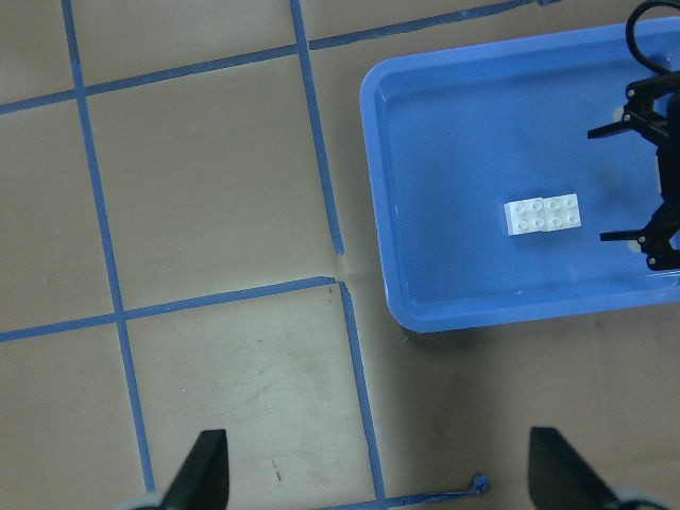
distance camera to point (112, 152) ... 52.3 cm
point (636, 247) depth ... 48.5 cm
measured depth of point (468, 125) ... 50.0 cm
